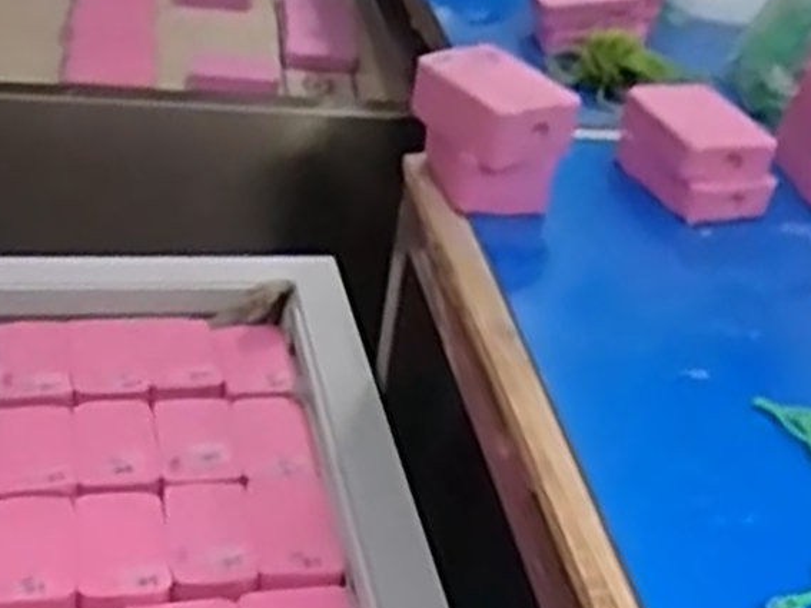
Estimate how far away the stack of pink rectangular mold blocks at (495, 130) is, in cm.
53.8
